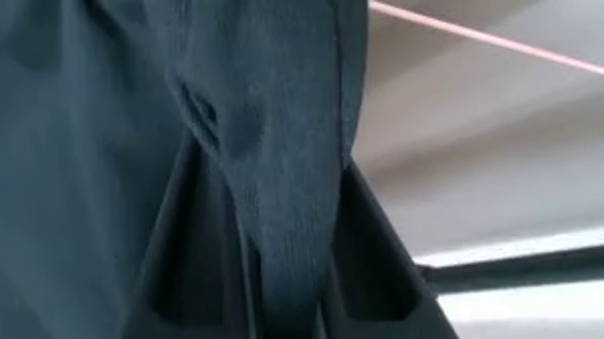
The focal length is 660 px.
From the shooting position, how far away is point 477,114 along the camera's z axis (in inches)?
27.21

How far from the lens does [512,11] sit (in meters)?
0.637

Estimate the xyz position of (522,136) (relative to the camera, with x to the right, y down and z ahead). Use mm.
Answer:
(210, -33, 667)

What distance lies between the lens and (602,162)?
24.38 inches

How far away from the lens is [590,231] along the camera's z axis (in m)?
0.646

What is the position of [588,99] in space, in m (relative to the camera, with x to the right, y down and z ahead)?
(0.249, -0.062, 0.608)

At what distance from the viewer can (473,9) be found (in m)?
0.664

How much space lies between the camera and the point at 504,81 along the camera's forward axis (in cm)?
65.8

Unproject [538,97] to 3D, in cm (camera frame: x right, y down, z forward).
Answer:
(21.6, -6.8, 63.8)

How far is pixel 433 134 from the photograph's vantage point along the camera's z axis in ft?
2.427

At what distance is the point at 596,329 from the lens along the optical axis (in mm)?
707

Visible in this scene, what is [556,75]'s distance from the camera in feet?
2.039
